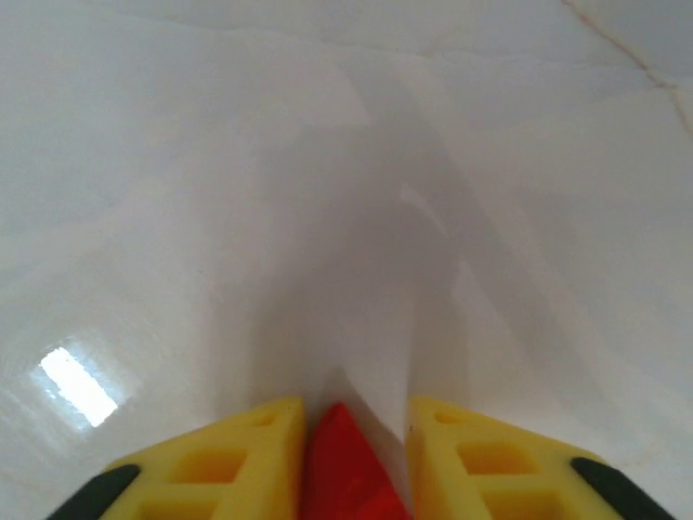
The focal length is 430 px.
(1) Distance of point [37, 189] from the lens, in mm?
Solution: 82 millimeters
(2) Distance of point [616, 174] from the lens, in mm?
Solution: 86 millimeters
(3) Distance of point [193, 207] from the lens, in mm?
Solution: 84 millimeters
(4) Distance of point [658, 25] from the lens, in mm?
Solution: 81 millimeters
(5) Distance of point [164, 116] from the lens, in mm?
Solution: 81 millimeters
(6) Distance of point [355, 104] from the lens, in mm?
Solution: 82 millimeters
